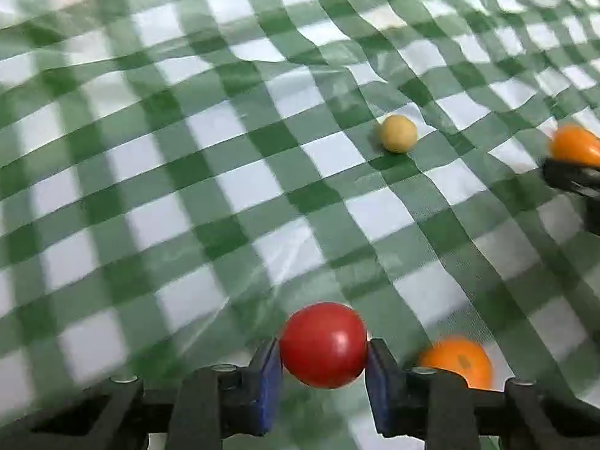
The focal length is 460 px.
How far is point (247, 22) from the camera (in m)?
0.338
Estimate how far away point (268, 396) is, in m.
0.107
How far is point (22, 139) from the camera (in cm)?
27.2
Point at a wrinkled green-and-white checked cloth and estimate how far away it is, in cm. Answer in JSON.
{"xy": [93, 136], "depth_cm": 28.4}
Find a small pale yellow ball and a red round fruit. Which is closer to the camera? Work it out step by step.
Small pale yellow ball: at (398, 133), depth ≈ 29.0 cm
Red round fruit: at (323, 342), depth ≈ 13.3 cm
Compare the depths: 13.3 < 29.0
Closer: red round fruit
